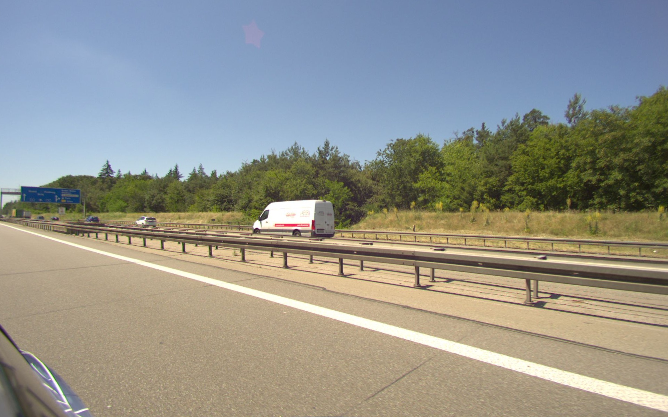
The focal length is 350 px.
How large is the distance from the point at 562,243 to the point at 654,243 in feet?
15.9

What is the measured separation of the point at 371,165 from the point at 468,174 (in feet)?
46.5

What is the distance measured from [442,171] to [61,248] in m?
43.0

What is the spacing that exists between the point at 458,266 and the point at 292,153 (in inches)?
2774

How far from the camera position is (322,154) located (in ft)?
222

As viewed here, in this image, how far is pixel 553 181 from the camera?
35.6 meters

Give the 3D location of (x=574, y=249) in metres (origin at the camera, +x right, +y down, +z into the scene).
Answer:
(14.87, 2.50, 21.04)

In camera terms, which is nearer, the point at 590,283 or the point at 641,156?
the point at 590,283

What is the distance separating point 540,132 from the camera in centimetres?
4364

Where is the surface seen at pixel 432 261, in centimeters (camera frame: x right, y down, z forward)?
(192, 97, 638)

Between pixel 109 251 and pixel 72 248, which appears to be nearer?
pixel 109 251

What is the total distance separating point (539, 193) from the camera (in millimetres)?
34945

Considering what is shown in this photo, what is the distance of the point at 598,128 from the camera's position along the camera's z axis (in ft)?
111

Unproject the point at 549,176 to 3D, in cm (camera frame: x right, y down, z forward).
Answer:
(2219, -299, 3492)

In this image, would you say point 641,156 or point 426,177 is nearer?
point 641,156

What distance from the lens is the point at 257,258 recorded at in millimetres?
12194

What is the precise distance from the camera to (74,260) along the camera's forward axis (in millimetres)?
11844

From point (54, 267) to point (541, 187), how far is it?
37.2 meters

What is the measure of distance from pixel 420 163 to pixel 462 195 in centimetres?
814

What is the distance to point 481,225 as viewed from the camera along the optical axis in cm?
2742

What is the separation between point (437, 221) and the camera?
30576mm

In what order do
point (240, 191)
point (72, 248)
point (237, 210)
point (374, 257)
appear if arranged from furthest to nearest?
point (240, 191) > point (237, 210) > point (72, 248) > point (374, 257)

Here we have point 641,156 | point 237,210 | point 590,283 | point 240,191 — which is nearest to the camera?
point 590,283
